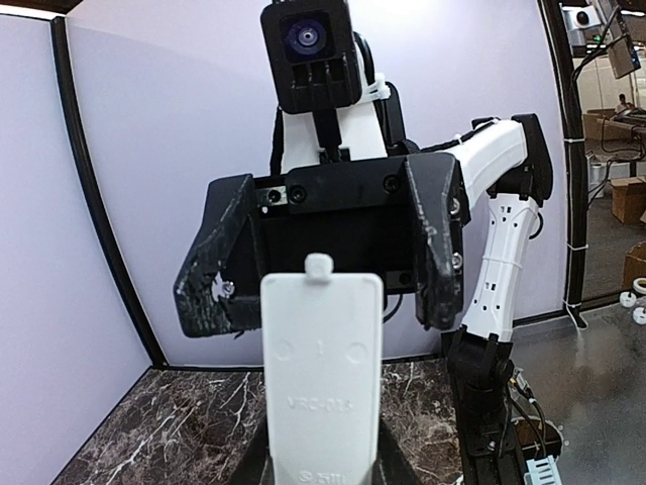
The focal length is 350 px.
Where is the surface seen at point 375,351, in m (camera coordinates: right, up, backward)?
(0.012, -0.021, -0.064)

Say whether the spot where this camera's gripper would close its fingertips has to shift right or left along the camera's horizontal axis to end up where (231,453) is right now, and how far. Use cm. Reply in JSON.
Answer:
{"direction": "left", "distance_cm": 14.0}

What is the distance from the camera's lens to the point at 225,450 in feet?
1.635

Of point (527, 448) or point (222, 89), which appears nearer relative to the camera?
point (527, 448)

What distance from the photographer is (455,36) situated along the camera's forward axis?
0.479m

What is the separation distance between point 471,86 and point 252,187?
20.67 inches

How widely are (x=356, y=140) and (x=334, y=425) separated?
0.167 meters

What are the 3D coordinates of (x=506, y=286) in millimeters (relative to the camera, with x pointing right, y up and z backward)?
(244, -54, -393)

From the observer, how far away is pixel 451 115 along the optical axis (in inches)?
20.84

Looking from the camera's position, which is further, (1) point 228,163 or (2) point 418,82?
(1) point 228,163

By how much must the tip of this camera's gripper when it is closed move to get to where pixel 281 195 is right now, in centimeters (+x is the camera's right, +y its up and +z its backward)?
(-1.7, 7.5, -5.4)

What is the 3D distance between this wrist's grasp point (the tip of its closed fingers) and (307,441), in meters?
0.028

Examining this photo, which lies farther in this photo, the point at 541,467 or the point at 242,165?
the point at 242,165

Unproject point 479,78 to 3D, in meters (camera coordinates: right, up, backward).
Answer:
(0.280, 0.280, -0.496)

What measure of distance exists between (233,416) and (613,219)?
3539mm

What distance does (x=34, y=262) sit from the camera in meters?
0.554

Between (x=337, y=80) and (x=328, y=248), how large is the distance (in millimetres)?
74

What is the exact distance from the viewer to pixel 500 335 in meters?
0.382

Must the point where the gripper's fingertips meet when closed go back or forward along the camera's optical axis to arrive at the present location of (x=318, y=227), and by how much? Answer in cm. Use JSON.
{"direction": "forward", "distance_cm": 5.8}

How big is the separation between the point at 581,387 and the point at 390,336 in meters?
0.393

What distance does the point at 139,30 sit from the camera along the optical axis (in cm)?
56.9

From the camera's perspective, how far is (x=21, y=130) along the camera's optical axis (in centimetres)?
53.1

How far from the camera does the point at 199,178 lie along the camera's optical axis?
661mm

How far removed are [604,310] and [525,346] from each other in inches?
8.80

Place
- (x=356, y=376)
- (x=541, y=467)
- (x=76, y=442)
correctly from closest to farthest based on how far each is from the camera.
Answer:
(x=356, y=376) → (x=541, y=467) → (x=76, y=442)

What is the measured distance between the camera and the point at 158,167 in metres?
0.672

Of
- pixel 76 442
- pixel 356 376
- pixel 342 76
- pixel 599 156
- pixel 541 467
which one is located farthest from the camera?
pixel 76 442
